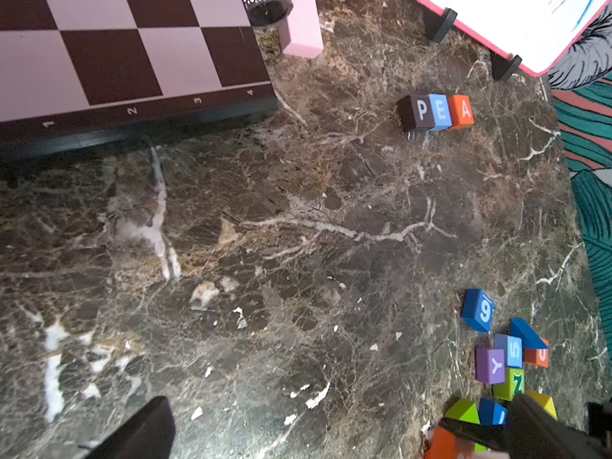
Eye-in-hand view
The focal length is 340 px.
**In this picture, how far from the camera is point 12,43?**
Around 0.145 metres

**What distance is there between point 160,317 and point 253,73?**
Around 0.137 metres

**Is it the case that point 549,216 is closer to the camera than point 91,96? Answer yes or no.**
No

